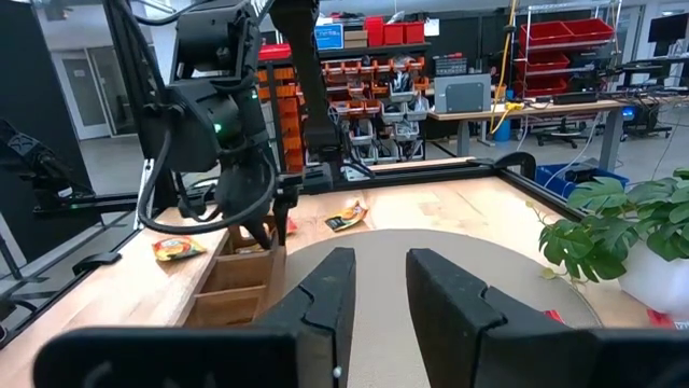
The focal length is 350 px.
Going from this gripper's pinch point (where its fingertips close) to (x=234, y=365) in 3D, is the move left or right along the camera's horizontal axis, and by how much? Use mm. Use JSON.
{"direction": "left", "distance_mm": 22}

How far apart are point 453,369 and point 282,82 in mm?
2626

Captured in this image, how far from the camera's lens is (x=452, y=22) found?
3.545 meters

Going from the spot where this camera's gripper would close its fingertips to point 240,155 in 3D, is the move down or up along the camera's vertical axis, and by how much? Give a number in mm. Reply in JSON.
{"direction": "up", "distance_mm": 61}

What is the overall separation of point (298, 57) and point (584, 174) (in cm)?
267.0

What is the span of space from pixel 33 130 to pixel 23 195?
47.4 cm

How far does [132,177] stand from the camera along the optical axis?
3215mm

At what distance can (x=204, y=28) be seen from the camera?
323 mm

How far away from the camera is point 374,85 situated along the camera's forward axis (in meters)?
2.216

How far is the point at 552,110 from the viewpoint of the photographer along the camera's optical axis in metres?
2.205

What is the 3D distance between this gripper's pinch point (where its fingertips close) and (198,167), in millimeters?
246

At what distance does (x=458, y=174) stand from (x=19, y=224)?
3.075 metres

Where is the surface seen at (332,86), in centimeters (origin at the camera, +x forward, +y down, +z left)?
(219.4, -69.2, 9.4)

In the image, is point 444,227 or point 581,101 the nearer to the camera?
point 444,227

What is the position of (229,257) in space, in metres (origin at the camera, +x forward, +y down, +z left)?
(0.412, 0.072, 0.139)

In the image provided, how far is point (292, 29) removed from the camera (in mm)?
563

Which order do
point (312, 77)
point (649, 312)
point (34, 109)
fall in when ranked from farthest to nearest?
1. point (34, 109)
2. point (312, 77)
3. point (649, 312)

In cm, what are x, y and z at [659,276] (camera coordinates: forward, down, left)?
(31.7, 7.4, -28.8)

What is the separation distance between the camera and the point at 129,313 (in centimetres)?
40.3

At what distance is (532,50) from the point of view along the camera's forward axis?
11.430ft

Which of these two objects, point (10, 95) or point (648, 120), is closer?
point (10, 95)

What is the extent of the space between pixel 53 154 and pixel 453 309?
918 millimetres

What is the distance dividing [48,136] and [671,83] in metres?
5.599

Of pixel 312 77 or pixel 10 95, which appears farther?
pixel 10 95

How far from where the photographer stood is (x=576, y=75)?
3441mm

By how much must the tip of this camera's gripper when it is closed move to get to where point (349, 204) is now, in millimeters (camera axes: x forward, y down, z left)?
(567, -3, 6)

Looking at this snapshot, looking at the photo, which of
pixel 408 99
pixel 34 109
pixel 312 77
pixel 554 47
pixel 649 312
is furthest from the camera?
pixel 554 47
